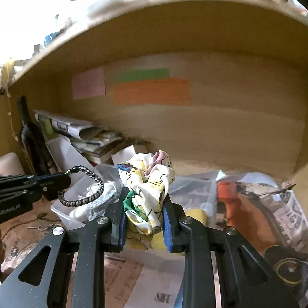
From the viewpoint of this photo, the surface at (48, 133) is 0.318 m away.
In this image, the depth of the surface at (134, 205) is roughly 0.089 m.
Of the surface at (207, 167) and the surface at (146, 51), the more distant from the viewpoint is the surface at (207, 167).
The camera sees the surface at (46, 204) at a depth of 0.294 m.
The real-world distance between the surface at (255, 144) and the surface at (46, 204) is approximately 0.554 m.
Checking the surface at (141, 124) against the surface at (255, 144), the one with less depth is the surface at (255, 144).
